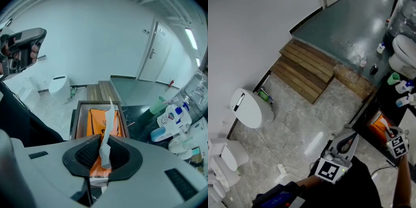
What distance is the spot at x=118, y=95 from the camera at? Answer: approximately 1.315m
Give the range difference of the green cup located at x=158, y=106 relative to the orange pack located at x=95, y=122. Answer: approximately 0.116m
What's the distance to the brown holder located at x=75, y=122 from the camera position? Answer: approximately 0.136m
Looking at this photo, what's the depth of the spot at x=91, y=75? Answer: approximately 1.589m
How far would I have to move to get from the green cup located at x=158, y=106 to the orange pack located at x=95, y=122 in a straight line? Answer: approximately 0.312m
